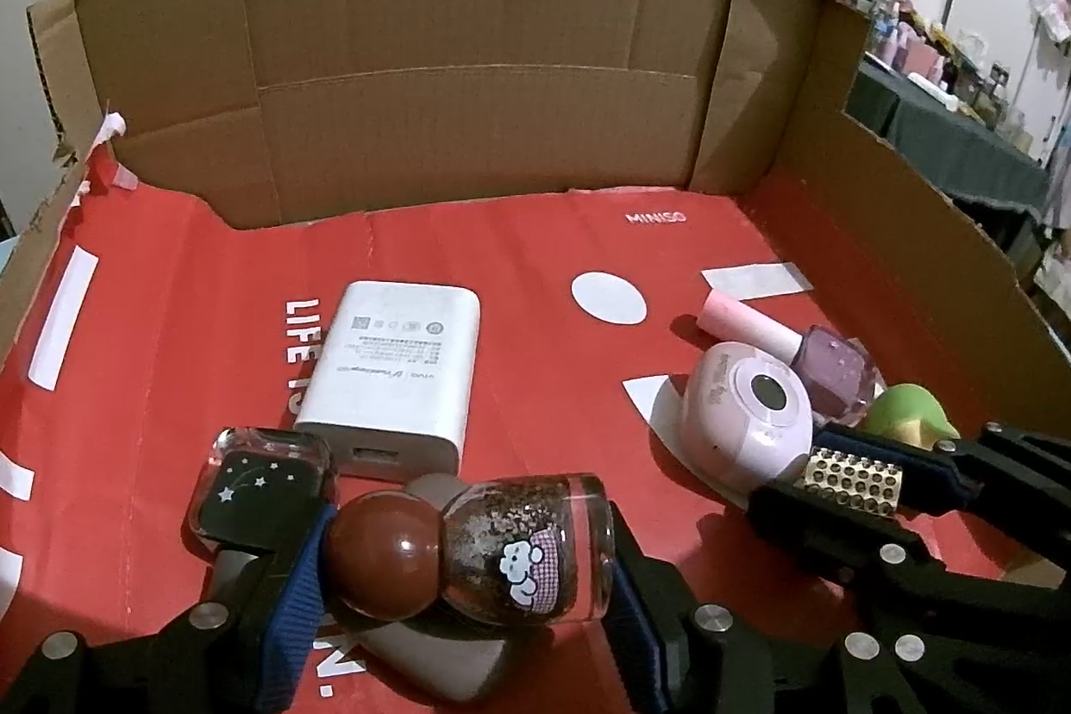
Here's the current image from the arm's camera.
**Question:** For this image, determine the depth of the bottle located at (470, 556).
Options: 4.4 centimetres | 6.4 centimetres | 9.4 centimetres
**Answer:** 9.4 centimetres

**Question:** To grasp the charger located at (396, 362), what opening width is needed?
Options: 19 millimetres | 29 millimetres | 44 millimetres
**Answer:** 44 millimetres

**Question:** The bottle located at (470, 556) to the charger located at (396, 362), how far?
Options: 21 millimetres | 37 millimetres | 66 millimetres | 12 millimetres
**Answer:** 66 millimetres

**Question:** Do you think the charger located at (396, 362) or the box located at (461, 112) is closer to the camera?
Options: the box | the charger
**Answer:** the charger

